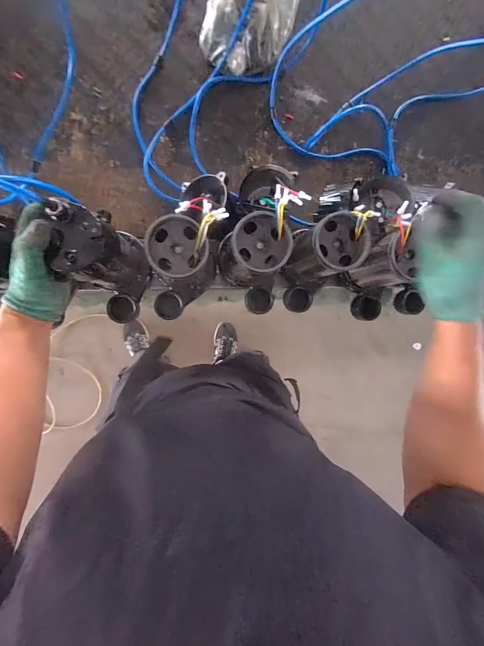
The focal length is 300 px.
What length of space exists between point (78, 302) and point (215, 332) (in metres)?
0.615

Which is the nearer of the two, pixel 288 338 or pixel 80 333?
pixel 80 333

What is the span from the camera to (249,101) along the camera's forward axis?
604 mm

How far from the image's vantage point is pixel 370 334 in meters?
1.516

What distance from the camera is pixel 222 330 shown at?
140.3 cm

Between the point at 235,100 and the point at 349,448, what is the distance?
1.642m

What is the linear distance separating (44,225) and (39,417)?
23.3cm

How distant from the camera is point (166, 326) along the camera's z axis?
1.388 metres

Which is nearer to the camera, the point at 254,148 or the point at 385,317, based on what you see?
the point at 254,148

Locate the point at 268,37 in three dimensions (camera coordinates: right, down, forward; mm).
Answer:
(52, -555, 576)

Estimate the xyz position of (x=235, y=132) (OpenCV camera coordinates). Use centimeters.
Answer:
(-1.3, -39.3, 61.3)

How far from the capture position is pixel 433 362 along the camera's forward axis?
372 mm

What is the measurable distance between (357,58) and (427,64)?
0.172m

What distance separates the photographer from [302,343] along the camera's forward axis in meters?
1.696

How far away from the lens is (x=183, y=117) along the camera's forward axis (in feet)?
1.954

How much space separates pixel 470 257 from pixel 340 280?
1.096 ft

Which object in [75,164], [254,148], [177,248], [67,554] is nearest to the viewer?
[67,554]

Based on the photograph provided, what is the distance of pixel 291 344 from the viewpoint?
1.712m

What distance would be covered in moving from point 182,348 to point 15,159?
0.990 metres

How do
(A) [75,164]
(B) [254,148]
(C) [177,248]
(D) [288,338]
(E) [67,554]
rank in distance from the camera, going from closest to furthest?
(E) [67,554] → (C) [177,248] → (A) [75,164] → (B) [254,148] → (D) [288,338]

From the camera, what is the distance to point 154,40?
0.594m

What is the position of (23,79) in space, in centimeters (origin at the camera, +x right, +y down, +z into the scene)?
(-41.2, -45.9, 56.0)

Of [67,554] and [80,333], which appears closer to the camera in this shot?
[67,554]
